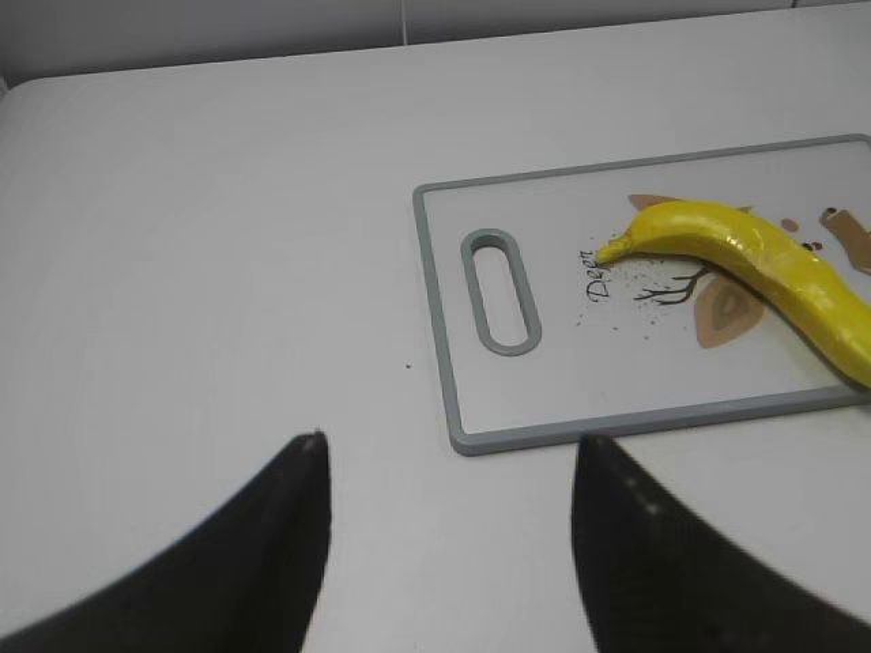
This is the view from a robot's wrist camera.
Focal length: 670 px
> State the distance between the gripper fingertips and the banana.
I'd put it at 0.361 m.
